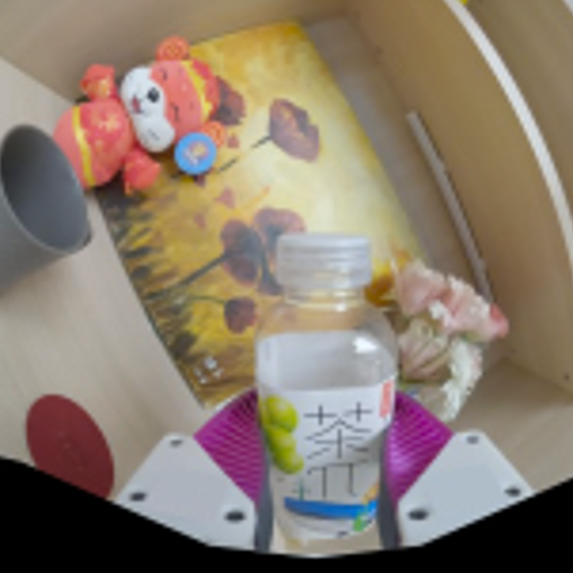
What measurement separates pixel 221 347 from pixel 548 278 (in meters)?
0.448

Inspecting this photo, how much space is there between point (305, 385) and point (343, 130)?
17.53 inches

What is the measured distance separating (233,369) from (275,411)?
1.111ft

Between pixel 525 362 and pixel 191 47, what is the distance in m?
0.785

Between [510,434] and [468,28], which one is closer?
[468,28]

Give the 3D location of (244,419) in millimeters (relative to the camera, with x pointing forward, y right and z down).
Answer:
(123, -17, 52)

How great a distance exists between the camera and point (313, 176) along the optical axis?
448mm

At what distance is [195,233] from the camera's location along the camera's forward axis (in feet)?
1.374

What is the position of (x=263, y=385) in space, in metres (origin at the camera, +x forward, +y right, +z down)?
(0.117, -0.009, 0.036)

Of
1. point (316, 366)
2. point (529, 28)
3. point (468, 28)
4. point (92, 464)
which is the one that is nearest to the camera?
point (316, 366)

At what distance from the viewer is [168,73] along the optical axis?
0.308 metres

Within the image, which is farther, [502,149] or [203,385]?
[203,385]

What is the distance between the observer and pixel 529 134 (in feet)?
0.849

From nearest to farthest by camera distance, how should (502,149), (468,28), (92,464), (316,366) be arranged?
1. (316,366)
2. (92,464)
3. (468,28)
4. (502,149)

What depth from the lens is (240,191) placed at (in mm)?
429

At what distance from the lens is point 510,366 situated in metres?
0.515

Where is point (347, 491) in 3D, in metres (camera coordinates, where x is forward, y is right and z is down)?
(0.117, 0.023, 0.086)

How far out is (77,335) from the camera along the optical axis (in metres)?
0.264

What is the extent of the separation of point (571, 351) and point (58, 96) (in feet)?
2.724

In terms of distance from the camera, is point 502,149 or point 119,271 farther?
point 119,271

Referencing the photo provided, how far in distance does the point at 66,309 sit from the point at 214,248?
0.695 ft

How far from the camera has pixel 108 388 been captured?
274mm

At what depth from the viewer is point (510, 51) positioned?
44.4 cm
